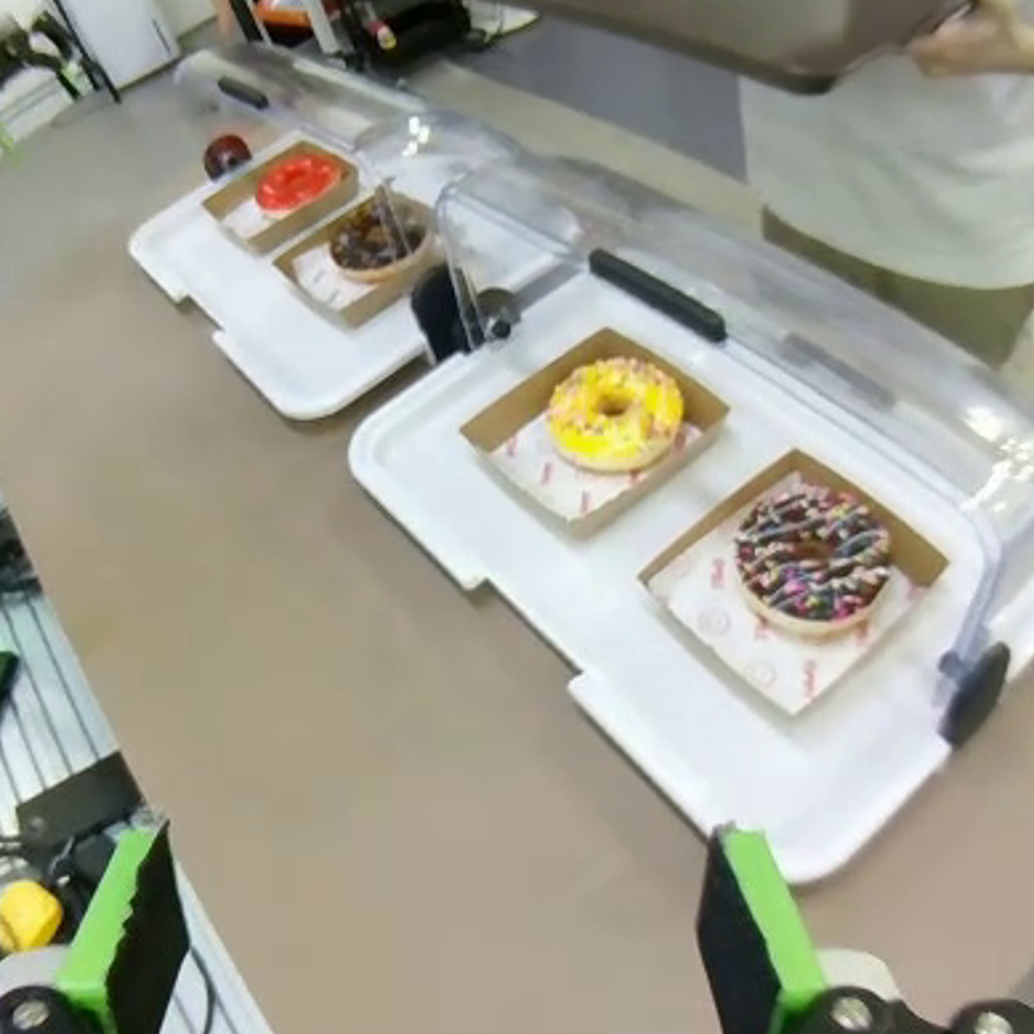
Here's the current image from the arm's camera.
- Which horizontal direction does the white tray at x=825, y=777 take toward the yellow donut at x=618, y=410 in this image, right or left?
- Left
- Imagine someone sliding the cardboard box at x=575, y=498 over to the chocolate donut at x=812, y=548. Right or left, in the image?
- Right
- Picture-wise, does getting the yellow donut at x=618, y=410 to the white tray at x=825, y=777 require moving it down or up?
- Down
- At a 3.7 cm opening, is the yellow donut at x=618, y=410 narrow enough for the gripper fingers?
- No
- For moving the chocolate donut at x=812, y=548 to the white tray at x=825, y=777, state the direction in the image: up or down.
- Down
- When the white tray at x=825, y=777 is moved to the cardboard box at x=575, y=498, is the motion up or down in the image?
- Up
